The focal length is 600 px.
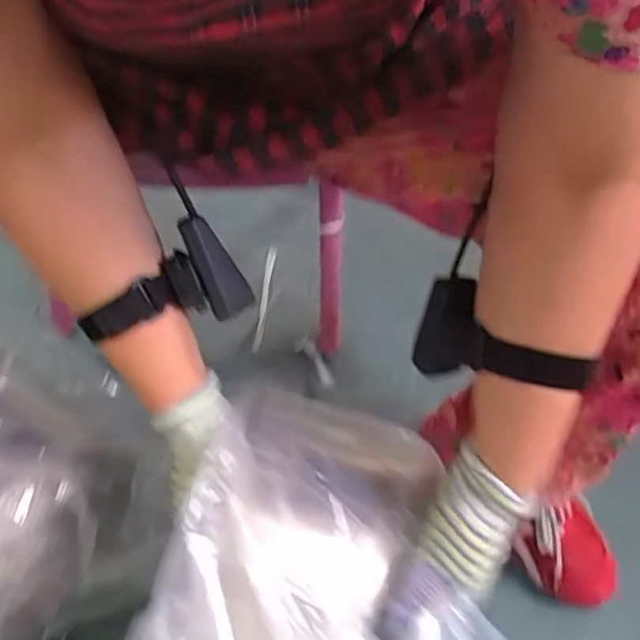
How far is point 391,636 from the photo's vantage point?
0.368 m

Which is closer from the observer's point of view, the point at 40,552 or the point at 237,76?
the point at 237,76

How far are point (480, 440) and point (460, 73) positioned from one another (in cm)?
23.1

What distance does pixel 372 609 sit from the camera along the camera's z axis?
1.214 feet

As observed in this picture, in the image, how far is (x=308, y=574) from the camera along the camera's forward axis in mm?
375

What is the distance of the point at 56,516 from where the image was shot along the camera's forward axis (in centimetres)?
44.9

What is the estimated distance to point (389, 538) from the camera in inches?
15.60

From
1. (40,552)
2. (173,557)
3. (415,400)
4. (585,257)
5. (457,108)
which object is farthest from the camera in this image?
(415,400)

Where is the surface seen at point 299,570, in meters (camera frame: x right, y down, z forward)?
(-0.012, 0.155, 0.374)

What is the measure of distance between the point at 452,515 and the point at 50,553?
29.2 centimetres

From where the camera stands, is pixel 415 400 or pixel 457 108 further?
pixel 415 400

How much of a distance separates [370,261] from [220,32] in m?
0.575

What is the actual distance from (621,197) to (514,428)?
0.154 metres

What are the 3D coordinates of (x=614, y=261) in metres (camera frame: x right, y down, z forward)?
(0.159, -0.032, 0.326)

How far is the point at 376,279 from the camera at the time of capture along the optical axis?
824 mm

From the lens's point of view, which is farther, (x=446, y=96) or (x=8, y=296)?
(x=8, y=296)

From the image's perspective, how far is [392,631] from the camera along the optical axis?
1.210ft

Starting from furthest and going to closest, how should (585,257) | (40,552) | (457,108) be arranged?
(40,552)
(457,108)
(585,257)

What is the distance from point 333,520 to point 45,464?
0.225m

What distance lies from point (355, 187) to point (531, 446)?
0.240m

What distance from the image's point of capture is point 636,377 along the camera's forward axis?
1.392ft

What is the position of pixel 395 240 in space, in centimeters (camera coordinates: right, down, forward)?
(10.3, -10.8, 82.5)

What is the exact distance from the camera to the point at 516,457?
0.379 metres
